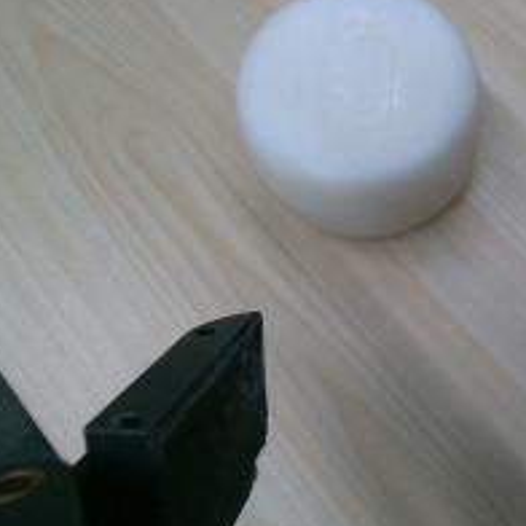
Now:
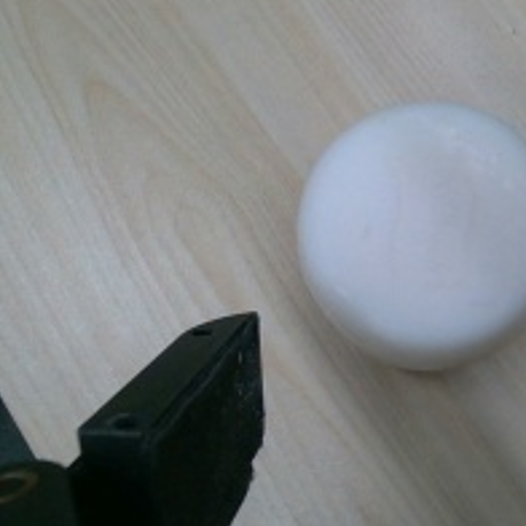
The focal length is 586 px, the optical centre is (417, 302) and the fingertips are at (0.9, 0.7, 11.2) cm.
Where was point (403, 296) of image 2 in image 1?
[335, 140]
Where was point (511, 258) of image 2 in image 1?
[432, 98]
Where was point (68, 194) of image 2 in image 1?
[25, 135]
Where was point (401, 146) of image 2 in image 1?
[320, 17]
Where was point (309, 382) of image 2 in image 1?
[265, 271]
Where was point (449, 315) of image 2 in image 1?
[379, 152]
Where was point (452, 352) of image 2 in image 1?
[386, 190]
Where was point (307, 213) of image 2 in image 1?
[241, 89]
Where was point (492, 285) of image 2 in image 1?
[417, 123]
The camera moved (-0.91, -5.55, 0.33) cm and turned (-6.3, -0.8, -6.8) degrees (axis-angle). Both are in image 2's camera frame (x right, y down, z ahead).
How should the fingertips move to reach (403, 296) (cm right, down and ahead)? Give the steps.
Same point in image 1: (335, 140)
Lens distortion: small
Corrected for the turn = (335, 140) rotated by (6.3, 0.8, 6.8) degrees = (365, 60)
Disparity in y = 60 - 296 = -236 px
Pixels from centre = 60 - 302 = -242 px
Depth = (focal length * move down - pixels from centre * move ahead) / disparity = (586 * (-5.55) - (-242) * 0.33) / (-236) = (-3252.3 - (-79.86)) / (-236) = -3172.44 / (-236) = 13.4 cm
Right of the camera = (x - centre x) * depth / focal length = (403 - 417) * 13.4 / 586 = -0.3 cm
Down from the camera = (y - centre y) * depth / focal length = (296 - 302) * 13.4 / 586 = -0.1 cm
From the fingertips = (right, down, depth) - fingertips = (-0.3, -0.1, 13.4) - (0.9, 0.7, 11.2) = (-1.2, -0.8, 2.2) cm
Would the fingertips close on that exact spot? no
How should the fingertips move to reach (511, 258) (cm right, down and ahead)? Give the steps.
Same point in image 1: (432, 98)
Lens distortion: small
Corrected for the turn = (432, 98) rotated by (6.3, 0.8, 6.8) degrees = (470, 26)
Disparity in y = 26 - 258 = -232 px
Pixels from centre = 26 - 302 = -276 px
Depth = (focal length * move down - pixels from centre * move ahead) / disparity = (586 * (-5.55) - (-276) * 0.33) / (-232) = (-3252.3 - (-91.08)) / (-232) = -3161.22 / (-232) = 13.6 cm
Right of the camera = (x - centre x) * depth / focal length = (511 - 417) * 13.6 / 586 = 2.2 cm
Down from the camera = (y - centre y) * depth / focal length = (258 - 302) * 13.6 / 586 = -1.0 cm
From the fingertips = (right, down, depth) - fingertips = (2.2, -1.0, 13.6) - (0.9, 0.7, 11.2) = (1.3, -1.7, 2.4) cm
Would the fingertips close on that exact spot? no
